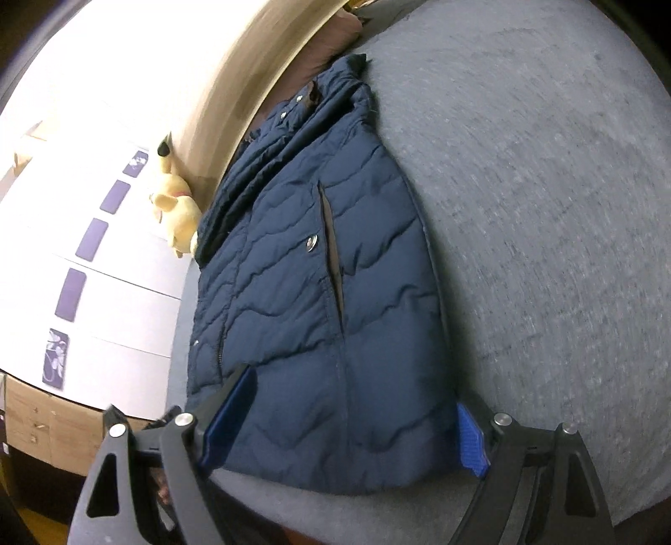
1. What's the distance to the point at (x=279, y=176) from the camera position in centimetres? Just the number.
29.6
2. Which has the larger depth value, the point at (x=364, y=195) or the point at (x=390, y=506)?
point at (x=364, y=195)
3. What distance is the jacket at pixel (x=318, y=302) from the camera at in centimetres? Just the number.
16.0
